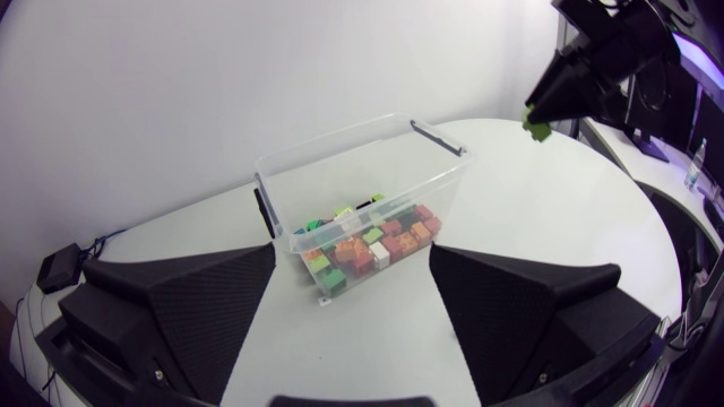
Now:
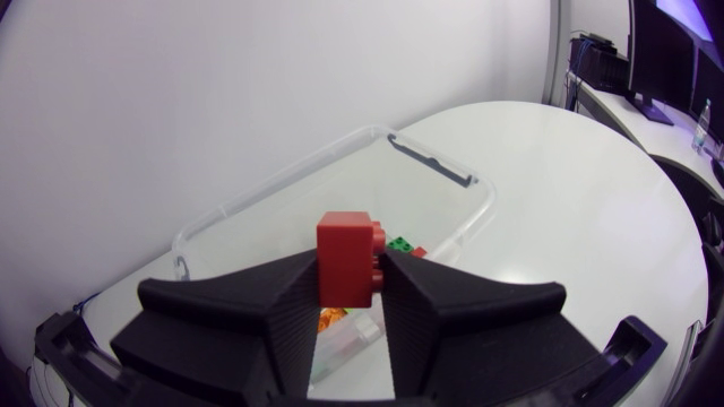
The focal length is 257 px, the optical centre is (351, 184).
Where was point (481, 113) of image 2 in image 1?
[486, 125]
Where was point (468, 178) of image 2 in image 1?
[460, 149]
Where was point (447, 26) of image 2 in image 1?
[465, 50]
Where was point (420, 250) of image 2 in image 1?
[424, 208]
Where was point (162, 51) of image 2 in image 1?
[243, 35]
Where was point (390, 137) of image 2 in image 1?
[412, 122]
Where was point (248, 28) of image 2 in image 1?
[312, 31]
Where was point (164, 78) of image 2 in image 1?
[242, 56]
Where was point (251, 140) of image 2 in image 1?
[300, 118]
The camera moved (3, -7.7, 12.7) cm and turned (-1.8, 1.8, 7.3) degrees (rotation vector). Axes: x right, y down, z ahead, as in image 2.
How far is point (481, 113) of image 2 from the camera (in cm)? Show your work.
Same point in image 1: (486, 125)
Lens distortion: too large to triangulate
Estimated depth ≈ 64.8 cm
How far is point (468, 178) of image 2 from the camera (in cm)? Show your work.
Same point in image 1: (460, 149)
Lens distortion: too large to triangulate
Estimated depth ≈ 22.5 cm
